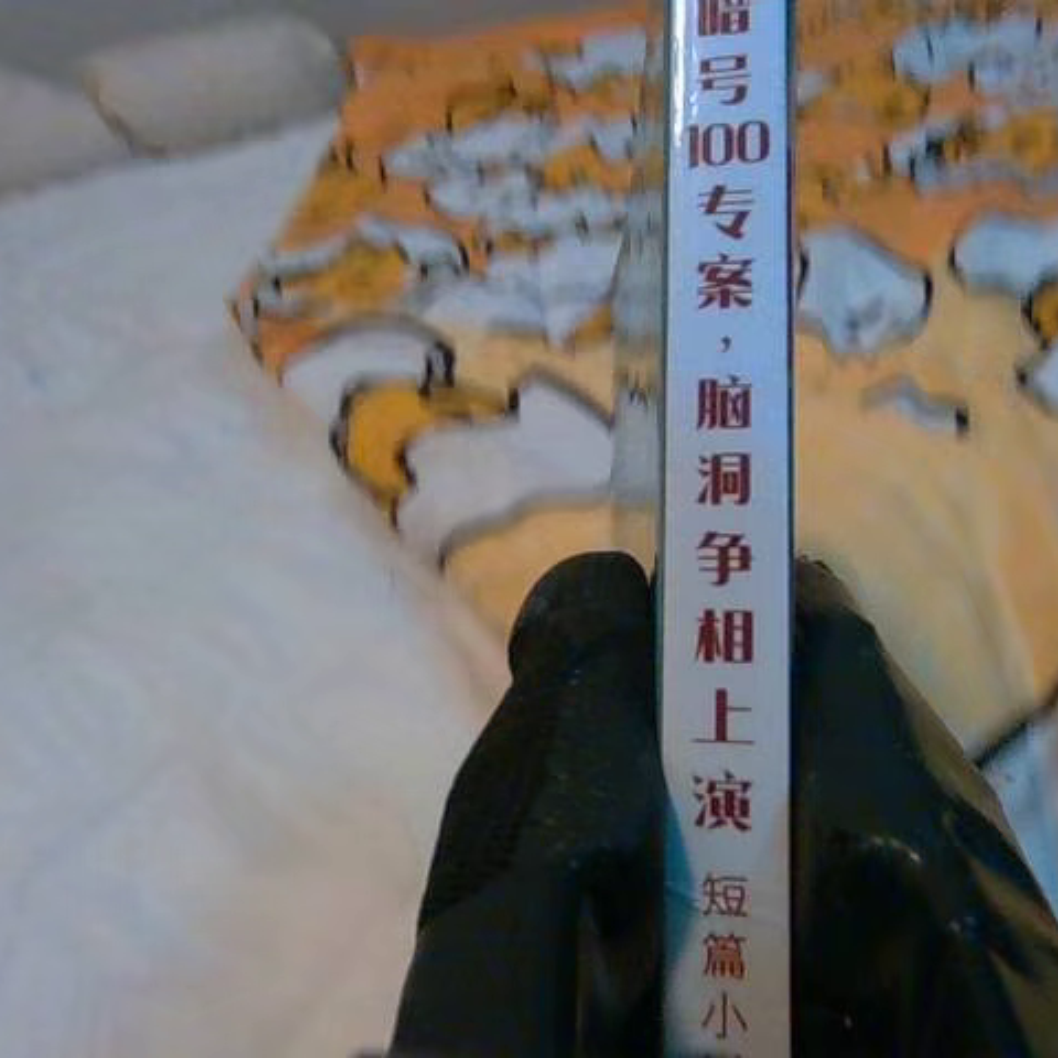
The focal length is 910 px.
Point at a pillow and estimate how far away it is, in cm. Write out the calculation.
Pixel: (153, 93)
Edge pixels: (101, 109), (337, 55)
Apparent span = √((337 − 101)² + (109 − 55)²) = 242 px
Actual span ≈ 26.7 cm
Depth = focal length × actual span ÷ apparent span = 910 × 26.7 ÷ 242 = 100.4 cm
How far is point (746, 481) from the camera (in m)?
0.068
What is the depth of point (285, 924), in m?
0.285
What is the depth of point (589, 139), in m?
0.810
